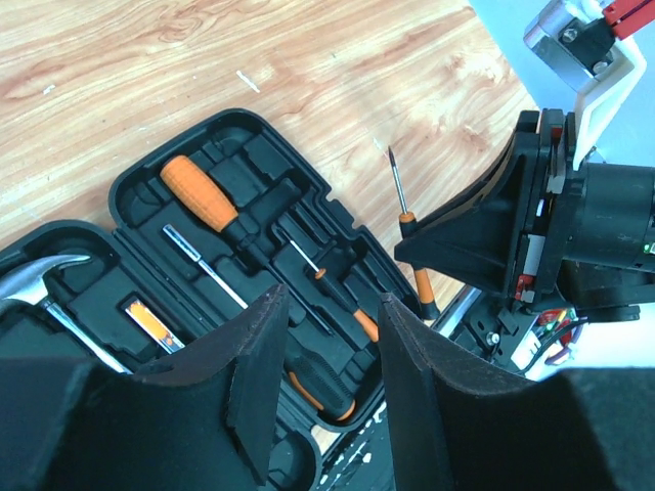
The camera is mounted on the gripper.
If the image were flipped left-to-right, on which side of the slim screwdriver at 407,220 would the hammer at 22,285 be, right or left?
Right.

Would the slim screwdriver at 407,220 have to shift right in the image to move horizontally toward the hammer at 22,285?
No.

